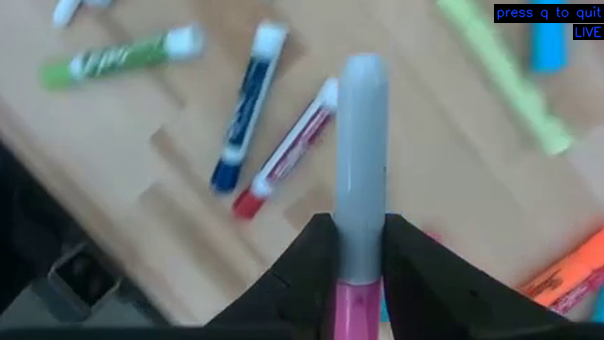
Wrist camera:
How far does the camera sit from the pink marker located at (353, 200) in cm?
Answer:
9.7
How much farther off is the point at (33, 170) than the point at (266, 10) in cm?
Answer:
7.8
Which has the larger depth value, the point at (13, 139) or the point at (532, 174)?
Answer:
point at (13, 139)
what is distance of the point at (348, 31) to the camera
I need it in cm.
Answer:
27.5
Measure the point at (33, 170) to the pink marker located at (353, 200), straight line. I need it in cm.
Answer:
34.4
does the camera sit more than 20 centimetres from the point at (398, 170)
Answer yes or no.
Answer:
yes
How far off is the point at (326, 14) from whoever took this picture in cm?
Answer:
27.4
